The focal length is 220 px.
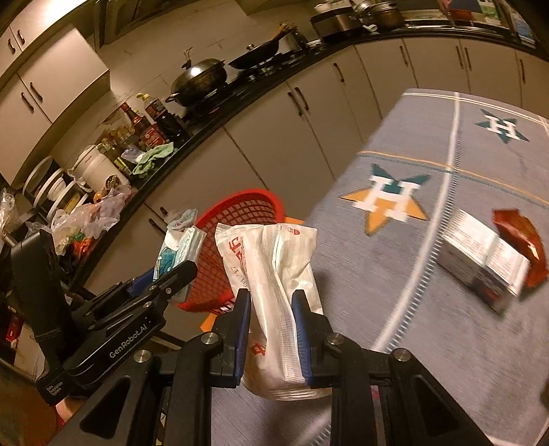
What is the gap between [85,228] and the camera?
0.565 meters

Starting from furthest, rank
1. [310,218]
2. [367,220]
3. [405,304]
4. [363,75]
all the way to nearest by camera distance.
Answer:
[363,75], [310,218], [367,220], [405,304]

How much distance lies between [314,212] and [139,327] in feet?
0.696

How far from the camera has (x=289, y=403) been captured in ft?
0.432

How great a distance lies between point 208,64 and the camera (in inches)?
31.76

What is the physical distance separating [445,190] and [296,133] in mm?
891

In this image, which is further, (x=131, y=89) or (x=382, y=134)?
(x=131, y=89)

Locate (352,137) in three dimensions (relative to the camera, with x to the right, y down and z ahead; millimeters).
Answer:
(487, -542, 1273)

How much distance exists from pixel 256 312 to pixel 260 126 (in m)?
0.876

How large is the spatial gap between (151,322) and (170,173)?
2.203 feet

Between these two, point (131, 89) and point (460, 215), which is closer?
point (460, 215)

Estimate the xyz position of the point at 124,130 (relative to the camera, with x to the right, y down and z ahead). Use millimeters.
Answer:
(-700, -449, 815)

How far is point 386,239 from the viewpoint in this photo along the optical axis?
0.192 metres

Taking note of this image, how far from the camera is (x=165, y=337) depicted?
82.3cm

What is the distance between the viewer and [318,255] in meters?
0.216

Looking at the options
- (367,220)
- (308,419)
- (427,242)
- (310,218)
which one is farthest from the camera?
(310,218)

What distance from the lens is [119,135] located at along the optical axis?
0.775 metres

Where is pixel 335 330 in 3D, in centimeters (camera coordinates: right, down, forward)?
(4.9, 8.5, 16.0)

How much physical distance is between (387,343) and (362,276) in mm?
64

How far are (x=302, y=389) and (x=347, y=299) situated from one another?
3.84 inches

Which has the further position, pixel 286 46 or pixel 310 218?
pixel 286 46

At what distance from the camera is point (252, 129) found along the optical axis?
2.755ft

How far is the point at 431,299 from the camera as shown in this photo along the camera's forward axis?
5.34 inches
